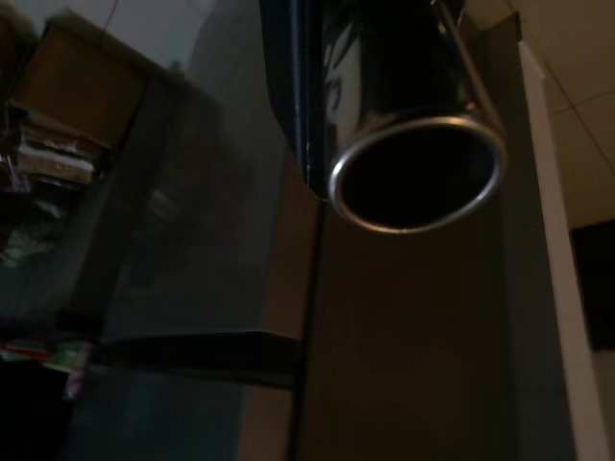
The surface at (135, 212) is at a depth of 37.8 in.
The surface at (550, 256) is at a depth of 26.3 in.
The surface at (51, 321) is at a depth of 36.0 in.
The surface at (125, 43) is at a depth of 40.3 in.
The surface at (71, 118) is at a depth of 37.5 in.
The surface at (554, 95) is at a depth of 41.2 in.
